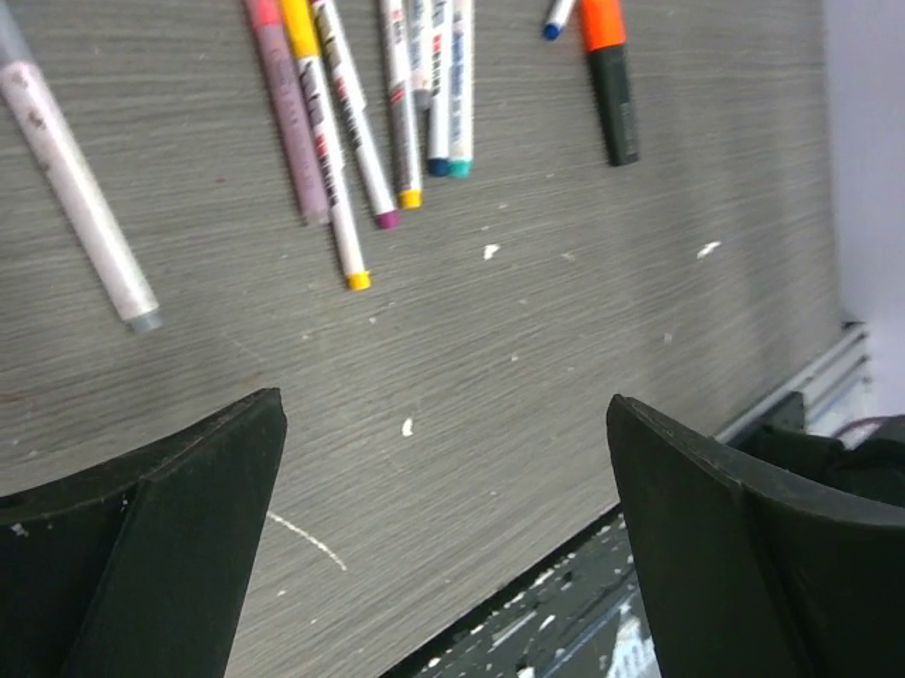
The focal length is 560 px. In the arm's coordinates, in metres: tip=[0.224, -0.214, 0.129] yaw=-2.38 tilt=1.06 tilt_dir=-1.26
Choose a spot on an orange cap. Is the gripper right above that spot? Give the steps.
Orange cap: pixel (596, 24)
Where the gripper would land: (285, 383)
Gap right in the image ≈ 0.184 m
Gap up in the image ≈ 0.216 m
Image right, in the arm's axes = (cos(yaw), sin(yaw)) = (cos(-2.38), sin(-2.38)) = (-0.724, -0.690)
Image up, in the arm's axes = (-sin(yaw), cos(yaw)) = (0.690, -0.724)
Move = gap right × image right + gap up × image up = 0.184 × (-0.724, -0.690) + 0.216 × (0.690, -0.724) = (0.016, -0.283) m
Target = tip + move = (0.224, -0.214) + (0.016, -0.283) = (0.240, -0.497) m
Length of the move = √(0.016² + (-0.283)²) = 0.283 m
Lined up (within 0.02 m)? 0.283 ≥ 0.02, so no
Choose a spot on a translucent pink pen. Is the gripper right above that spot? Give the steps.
Translucent pink pen: pixel (306, 161)
Where the gripper would land: (285, 383)
Gap right in the image ≈ 0.003 m
Gap up in the image ≈ 0.093 m
Image right, in the arm's axes = (cos(yaw), sin(yaw)) = (cos(-2.38), sin(-2.38)) = (-0.724, -0.690)
Image up, in the arm's axes = (-sin(yaw), cos(yaw)) = (0.690, -0.724)
Move = gap right × image right + gap up × image up = 0.003 × (-0.724, -0.690) + 0.093 × (0.690, -0.724) = (0.062, -0.069) m
Target = tip + move = (0.224, -0.214) + (0.062, -0.069) = (0.286, -0.283) m
Length of the move = √(0.062² + (-0.069)²) = 0.093 m
Lined up (within 0.02 m)? 0.093 ≥ 0.02, so no
